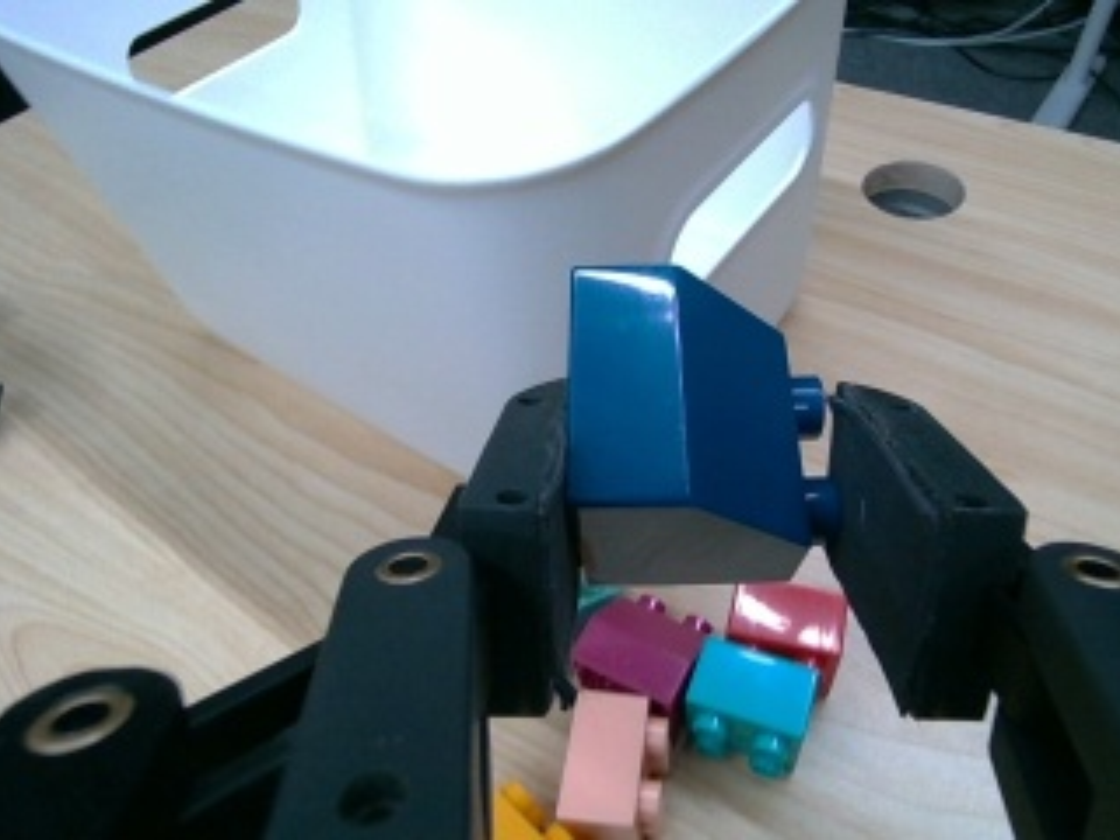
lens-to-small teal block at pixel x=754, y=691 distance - 19.7 cm
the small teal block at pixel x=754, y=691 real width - 3.1 cm
